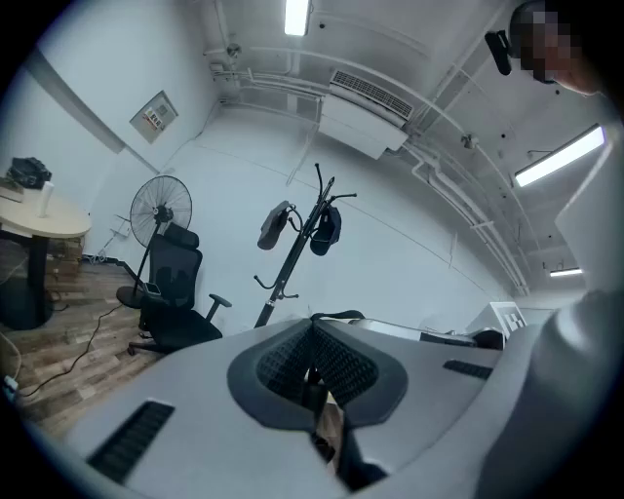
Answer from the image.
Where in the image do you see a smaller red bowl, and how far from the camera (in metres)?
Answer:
I can't tell, because I don't see any smaller red bowl.
